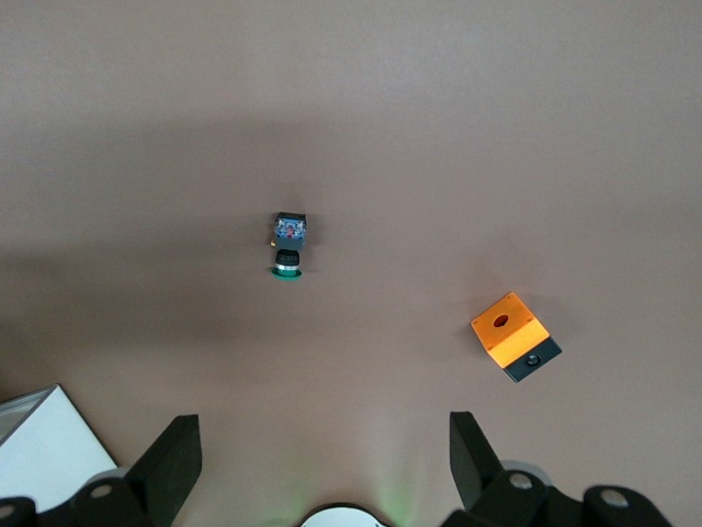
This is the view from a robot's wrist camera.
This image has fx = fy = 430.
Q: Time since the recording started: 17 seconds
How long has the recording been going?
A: 17 seconds
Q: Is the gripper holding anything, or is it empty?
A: The gripper looks empty, with its two sides spread apart.
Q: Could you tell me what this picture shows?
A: A plain greyish-beige surface holds a small dark part with a green end and an orange-and-black block, with black gripper parts at the bottom and a white-faced object in the lower left corner.
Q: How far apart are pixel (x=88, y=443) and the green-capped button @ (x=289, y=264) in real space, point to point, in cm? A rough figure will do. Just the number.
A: 42
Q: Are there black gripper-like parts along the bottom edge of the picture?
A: Yes, dark gripper parts reach in from the bottom edge on both sides.
